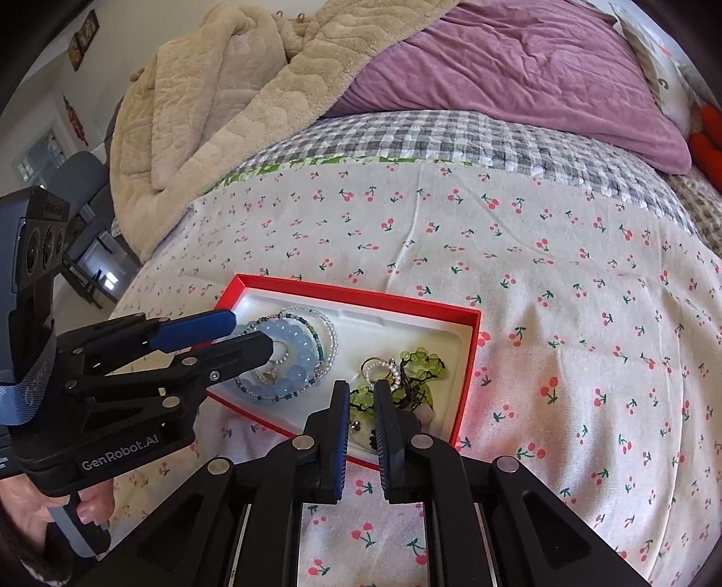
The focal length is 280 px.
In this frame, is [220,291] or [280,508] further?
[220,291]

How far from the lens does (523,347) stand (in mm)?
168

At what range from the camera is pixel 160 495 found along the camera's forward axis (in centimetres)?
15.7

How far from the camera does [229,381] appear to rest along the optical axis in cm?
16.2

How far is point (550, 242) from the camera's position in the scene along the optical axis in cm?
21.6

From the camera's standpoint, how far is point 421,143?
0.287 m

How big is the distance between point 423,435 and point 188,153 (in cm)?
72.9

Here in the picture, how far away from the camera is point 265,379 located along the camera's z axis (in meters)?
0.164

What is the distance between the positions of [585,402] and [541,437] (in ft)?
0.131

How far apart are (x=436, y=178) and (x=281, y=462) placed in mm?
283

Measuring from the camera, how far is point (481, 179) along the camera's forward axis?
240mm

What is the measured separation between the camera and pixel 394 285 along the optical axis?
21.9cm

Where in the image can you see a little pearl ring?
(381,368)

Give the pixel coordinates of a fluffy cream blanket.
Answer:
(235, 90)

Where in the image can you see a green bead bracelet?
(422, 366)

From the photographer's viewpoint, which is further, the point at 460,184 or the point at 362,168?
the point at 362,168

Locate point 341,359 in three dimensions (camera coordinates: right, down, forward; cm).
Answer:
(-1.2, 2.5, 16.6)

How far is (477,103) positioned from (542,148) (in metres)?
0.186

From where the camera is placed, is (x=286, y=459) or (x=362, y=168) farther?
(x=362, y=168)

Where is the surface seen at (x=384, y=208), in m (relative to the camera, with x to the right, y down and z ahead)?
(0.024, -0.116, 0.280)
